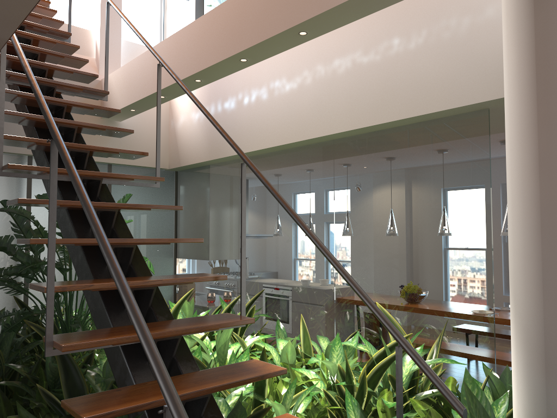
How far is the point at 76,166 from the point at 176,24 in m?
4.87

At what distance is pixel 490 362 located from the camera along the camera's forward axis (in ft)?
8.93

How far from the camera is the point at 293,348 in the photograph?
291cm

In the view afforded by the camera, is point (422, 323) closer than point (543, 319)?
No

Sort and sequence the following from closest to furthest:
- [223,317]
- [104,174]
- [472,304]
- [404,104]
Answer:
[223,317] → [104,174] → [472,304] → [404,104]

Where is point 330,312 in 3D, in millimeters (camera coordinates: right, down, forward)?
(392, 782, 3640)

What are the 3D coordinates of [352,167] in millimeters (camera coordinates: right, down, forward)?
(540, -305, 3534)

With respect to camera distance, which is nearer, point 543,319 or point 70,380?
point 543,319

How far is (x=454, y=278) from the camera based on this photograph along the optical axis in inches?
114

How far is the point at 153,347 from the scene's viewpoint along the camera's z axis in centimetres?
103

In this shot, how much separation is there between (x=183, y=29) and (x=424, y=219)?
2250 mm

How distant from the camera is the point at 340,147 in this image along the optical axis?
363 centimetres

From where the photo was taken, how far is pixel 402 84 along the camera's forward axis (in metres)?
3.06

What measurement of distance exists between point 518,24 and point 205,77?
2.34 metres

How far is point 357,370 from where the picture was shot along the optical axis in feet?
9.93

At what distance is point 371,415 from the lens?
8.00ft

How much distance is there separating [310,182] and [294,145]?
0.34 m

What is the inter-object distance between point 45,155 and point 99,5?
3.03 metres

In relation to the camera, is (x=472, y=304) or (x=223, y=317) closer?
(x=223, y=317)

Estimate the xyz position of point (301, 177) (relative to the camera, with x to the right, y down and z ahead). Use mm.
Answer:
(184, -255, 3936)

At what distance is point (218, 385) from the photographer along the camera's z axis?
1647 mm

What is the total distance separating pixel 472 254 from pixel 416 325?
23.7 inches

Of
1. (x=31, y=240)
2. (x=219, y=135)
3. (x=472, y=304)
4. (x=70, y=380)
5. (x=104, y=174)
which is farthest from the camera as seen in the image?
(x=219, y=135)
